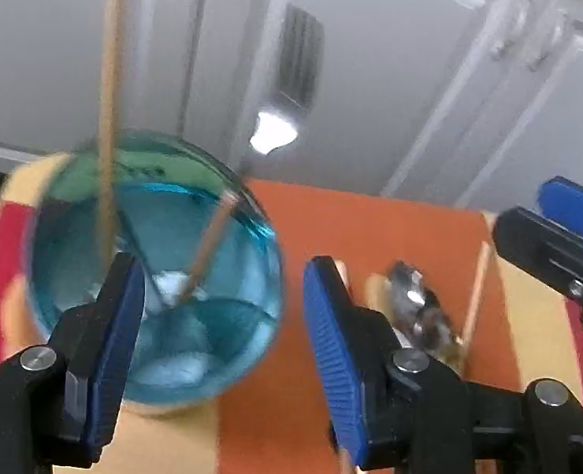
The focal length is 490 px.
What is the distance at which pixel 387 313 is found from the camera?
38.2 cm

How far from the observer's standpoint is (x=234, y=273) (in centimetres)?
25.8

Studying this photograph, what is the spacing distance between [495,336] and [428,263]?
92mm

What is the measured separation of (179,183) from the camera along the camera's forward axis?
0.814ft

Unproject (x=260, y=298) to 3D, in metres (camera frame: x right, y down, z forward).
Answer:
(-0.015, 0.031, 0.239)

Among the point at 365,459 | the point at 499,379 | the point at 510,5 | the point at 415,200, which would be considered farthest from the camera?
the point at 415,200

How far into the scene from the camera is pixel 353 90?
2.211 feet

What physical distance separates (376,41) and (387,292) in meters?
0.37

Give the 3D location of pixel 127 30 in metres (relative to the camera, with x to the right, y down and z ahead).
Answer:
(-0.214, -0.270, 0.571)

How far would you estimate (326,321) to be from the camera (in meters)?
0.10

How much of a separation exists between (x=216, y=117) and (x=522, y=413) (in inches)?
27.21

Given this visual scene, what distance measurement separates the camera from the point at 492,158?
2.662 ft

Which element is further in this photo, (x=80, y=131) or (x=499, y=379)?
(x=80, y=131)

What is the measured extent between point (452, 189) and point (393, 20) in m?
0.40

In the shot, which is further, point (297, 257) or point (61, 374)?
point (297, 257)

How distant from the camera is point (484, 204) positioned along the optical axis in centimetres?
92.9

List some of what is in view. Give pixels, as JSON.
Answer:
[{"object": "blue cup", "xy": [154, 270]}]

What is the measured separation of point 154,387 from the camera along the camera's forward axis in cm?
19.6
